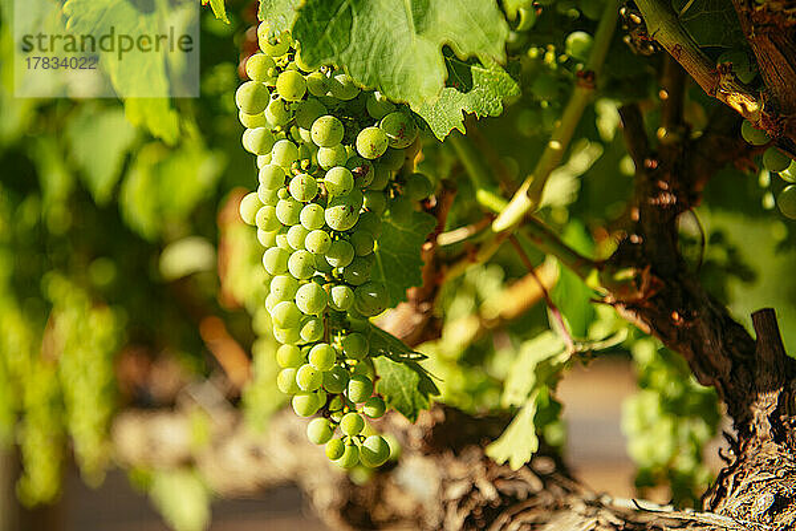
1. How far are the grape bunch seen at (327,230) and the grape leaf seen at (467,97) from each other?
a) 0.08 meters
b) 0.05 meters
a
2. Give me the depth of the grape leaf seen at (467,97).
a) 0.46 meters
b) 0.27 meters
a
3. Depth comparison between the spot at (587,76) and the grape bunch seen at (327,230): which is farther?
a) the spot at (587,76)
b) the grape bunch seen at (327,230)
a
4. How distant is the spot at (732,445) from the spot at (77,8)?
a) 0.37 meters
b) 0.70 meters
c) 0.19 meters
a
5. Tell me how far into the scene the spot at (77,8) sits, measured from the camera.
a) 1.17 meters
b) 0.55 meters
b
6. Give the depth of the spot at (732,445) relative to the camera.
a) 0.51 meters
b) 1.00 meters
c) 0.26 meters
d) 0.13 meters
a
